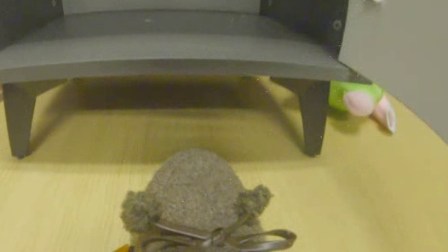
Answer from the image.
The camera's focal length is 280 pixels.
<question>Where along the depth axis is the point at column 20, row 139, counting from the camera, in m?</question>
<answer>0.201 m</answer>
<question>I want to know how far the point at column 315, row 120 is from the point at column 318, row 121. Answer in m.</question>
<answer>0.004 m</answer>
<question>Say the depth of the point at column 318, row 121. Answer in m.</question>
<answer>0.253 m</answer>
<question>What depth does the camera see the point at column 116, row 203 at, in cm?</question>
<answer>18.9 cm</answer>
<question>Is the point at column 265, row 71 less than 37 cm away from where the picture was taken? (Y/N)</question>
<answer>Y</answer>
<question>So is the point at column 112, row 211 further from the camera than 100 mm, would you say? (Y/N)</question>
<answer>Y</answer>
